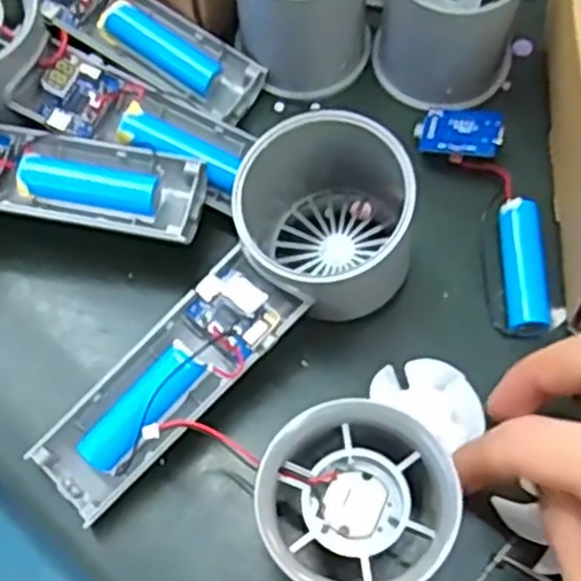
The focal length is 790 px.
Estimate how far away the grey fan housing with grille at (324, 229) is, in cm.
27.7
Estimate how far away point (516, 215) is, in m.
0.29
